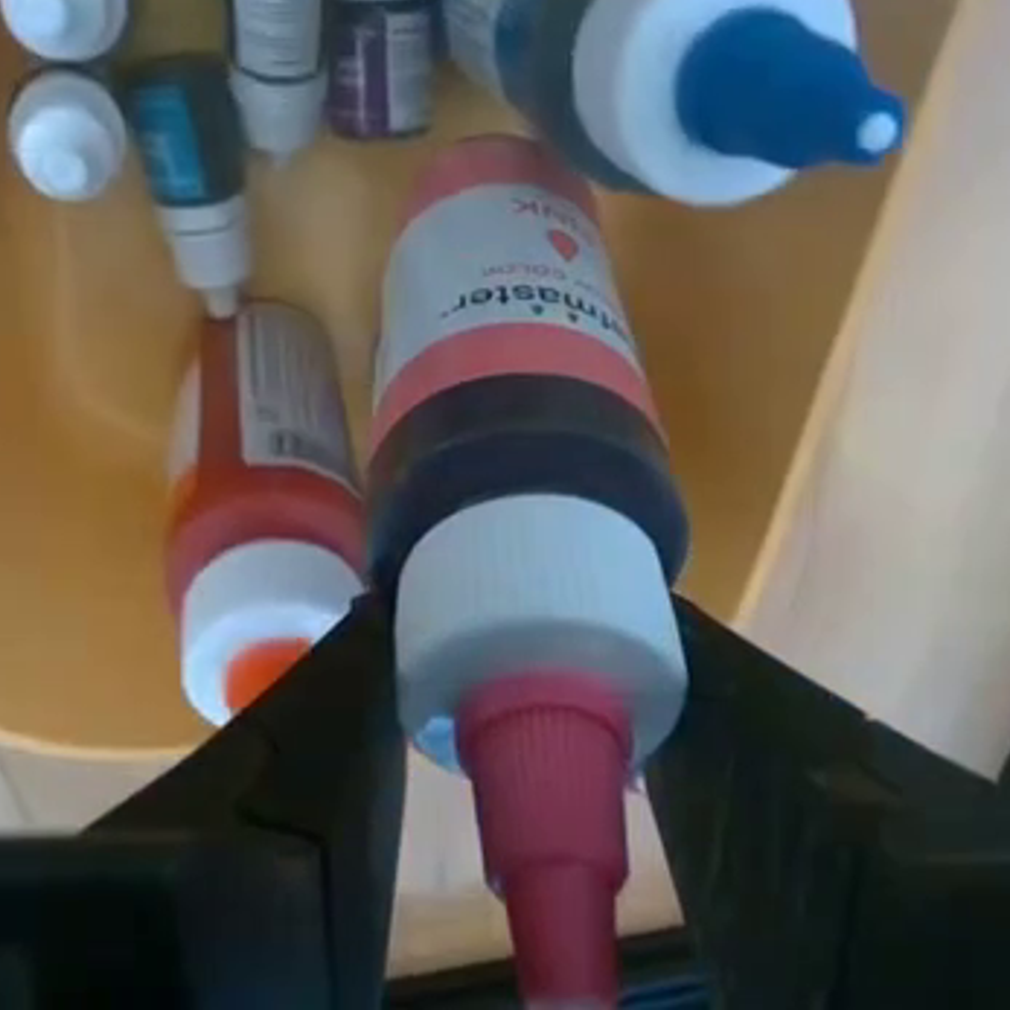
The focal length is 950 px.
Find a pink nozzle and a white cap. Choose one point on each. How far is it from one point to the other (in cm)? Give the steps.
Pink nozzle: pixel (545, 732), depth ≈ 7.5 cm
White cap: pixel (275, 589), depth ≈ 12.9 cm
Difference across the image ≈ 3.0 cm
Depth difference = 12.9 - 7.5 = 5.4 cm
Total distance = sqrt(difference across the image^2 + depth difference^2) = sqrt(3.0^2 + 5.4^2) = 6.2 cm
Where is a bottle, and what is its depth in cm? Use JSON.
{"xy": [676, 65], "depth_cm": 10.4}
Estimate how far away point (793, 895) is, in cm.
6.5
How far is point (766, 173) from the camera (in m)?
0.11
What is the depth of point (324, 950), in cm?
6.9
